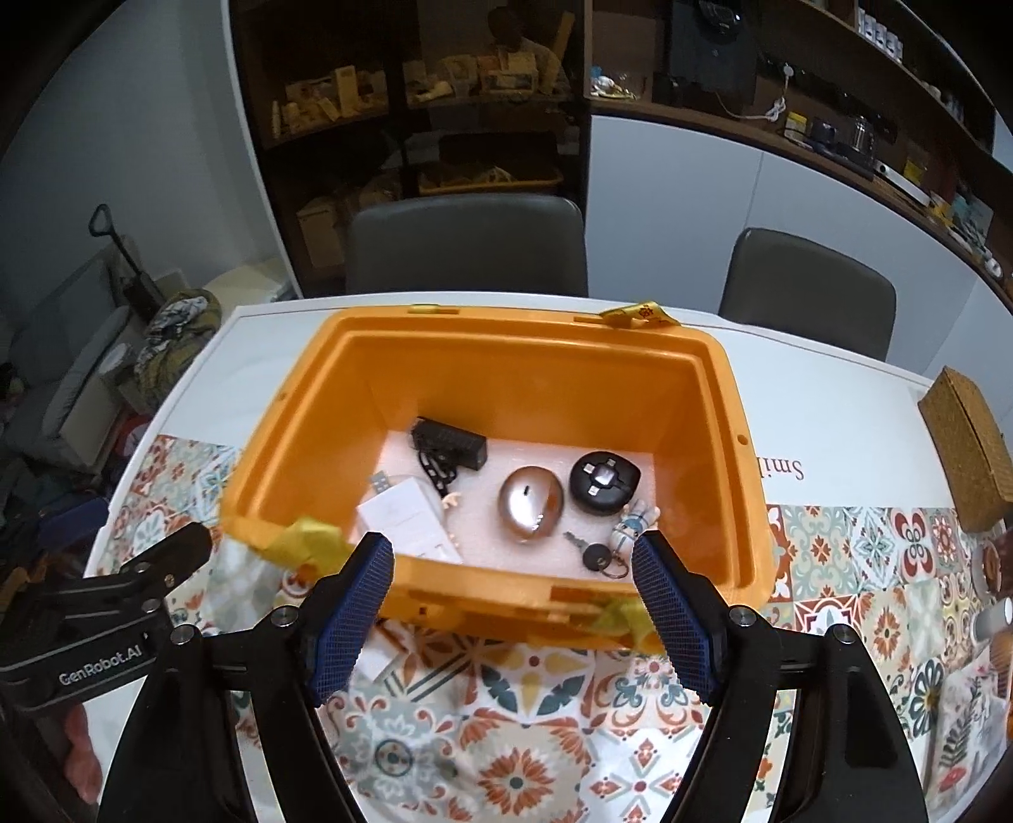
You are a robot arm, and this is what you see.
- What would you say the width of the silver oval mouse is, in cm? Return JSON.
- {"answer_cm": 5.0}
